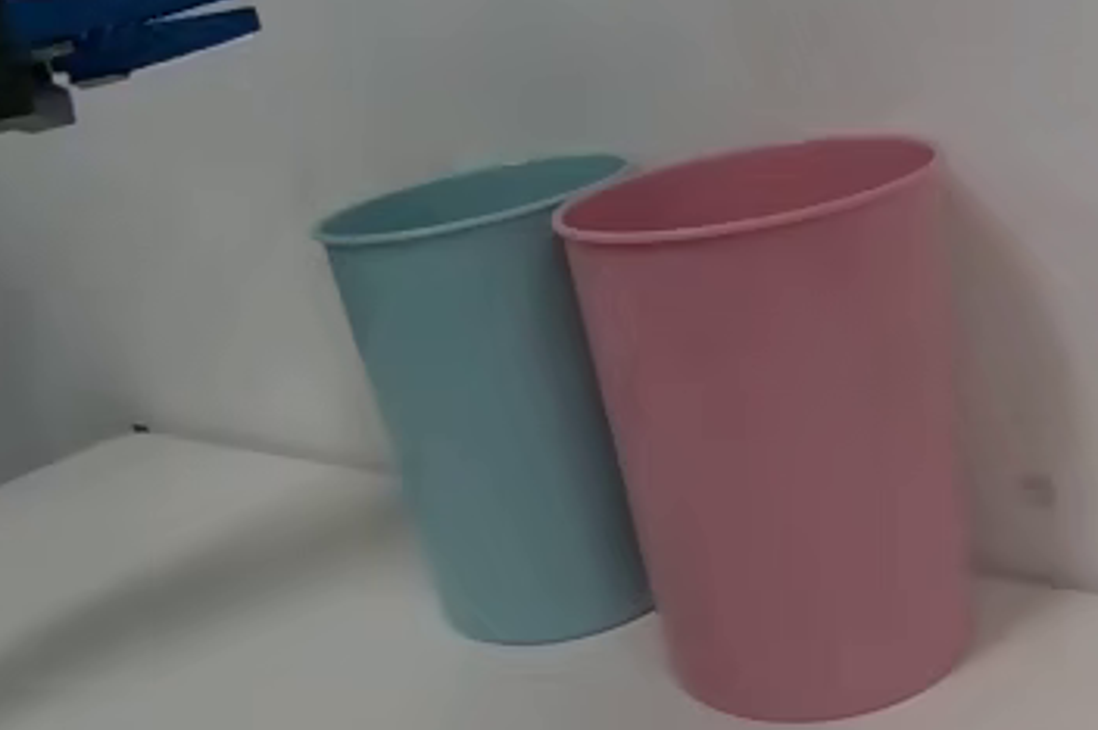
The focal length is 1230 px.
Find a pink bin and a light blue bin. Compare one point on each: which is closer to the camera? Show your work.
Pink bin: at (778, 382), depth ≈ 46.4 cm
Light blue bin: at (469, 335), depth ≈ 55.9 cm
Compare the depths: 46.4 < 55.9
Closer: pink bin
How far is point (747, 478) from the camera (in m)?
0.49
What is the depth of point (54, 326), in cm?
112.3
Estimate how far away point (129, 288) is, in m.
1.03
